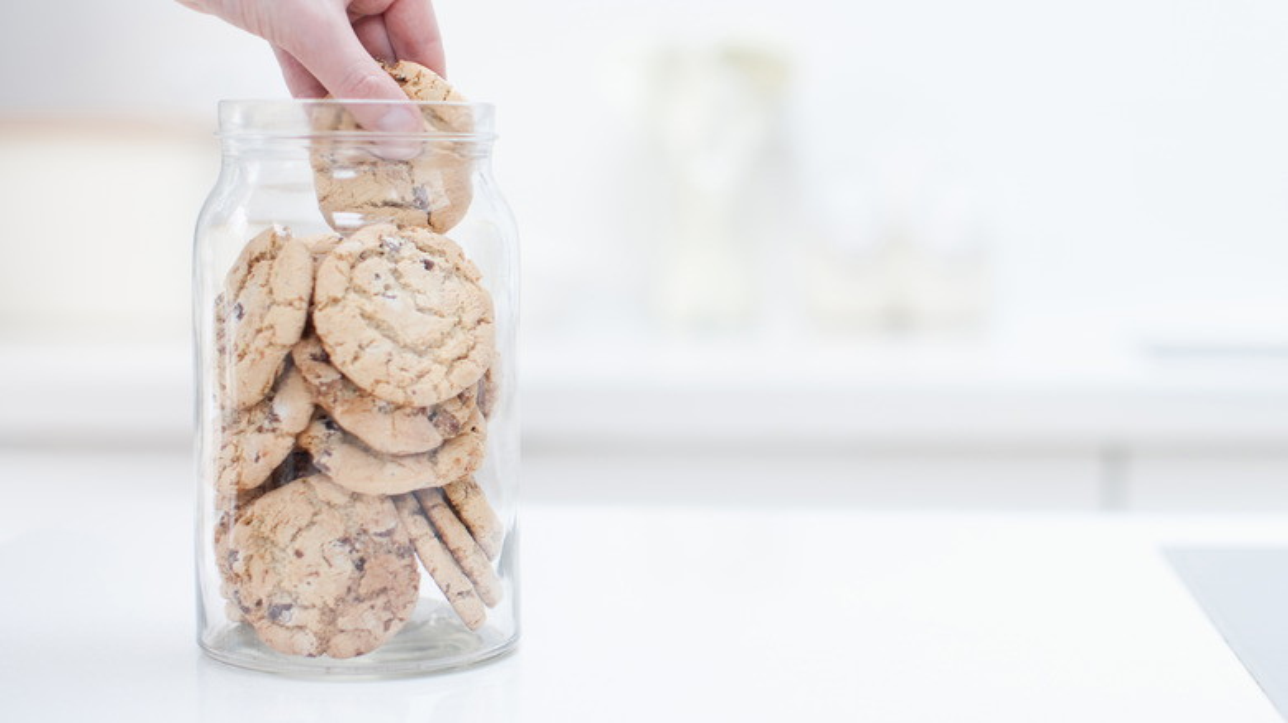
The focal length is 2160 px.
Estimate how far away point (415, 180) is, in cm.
87.5
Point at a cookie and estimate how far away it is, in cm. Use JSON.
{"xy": [322, 570], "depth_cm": 83.7}
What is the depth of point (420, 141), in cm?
86.4
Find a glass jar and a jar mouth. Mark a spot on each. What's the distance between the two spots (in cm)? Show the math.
Glass jar: at (357, 393), depth ≈ 83.8 cm
Jar mouth: at (347, 119), depth ≈ 85.8 cm
Gap across the image ≈ 10.9 cm
Depth gap = 85.8 − 83.8 = 2.0 cm
Straight-line distance = √(gap across the image² + depth gap²) = √(10.9² + 2.0²) = 11.1 cm
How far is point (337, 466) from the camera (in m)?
0.838
